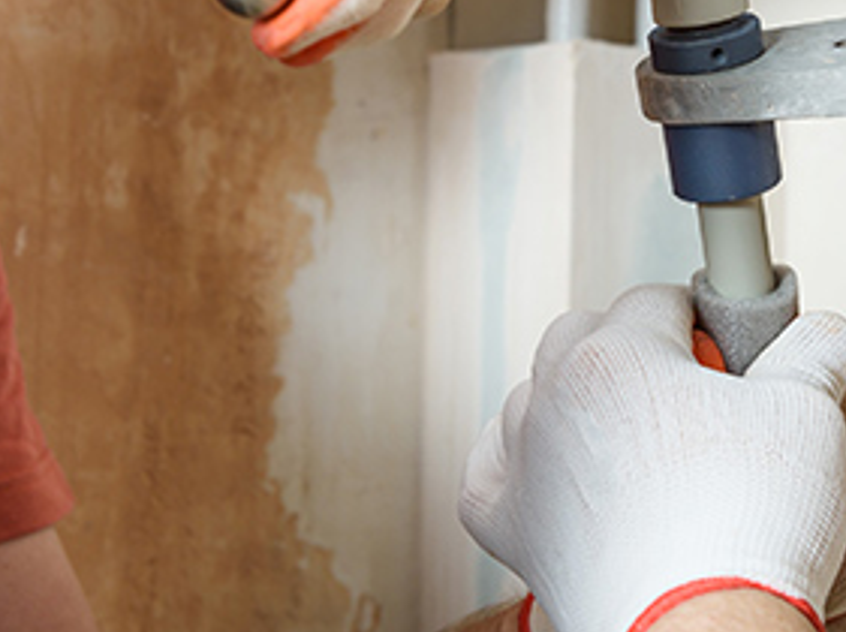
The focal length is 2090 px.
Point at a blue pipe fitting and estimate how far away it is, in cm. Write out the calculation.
Pixel: (721, 142)
Endpoints: (702, 28), (727, 200)
Size in the image = √((727 - 702)² + (200 - 28)²) = 174 px
Physical size ≈ 6.3 cm
Depth = focal length × physical size / size in the image = 2090 × 6.3 / 174 = 75.7 cm
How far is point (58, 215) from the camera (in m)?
1.019
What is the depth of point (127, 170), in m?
1.048
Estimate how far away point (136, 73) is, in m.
1.054
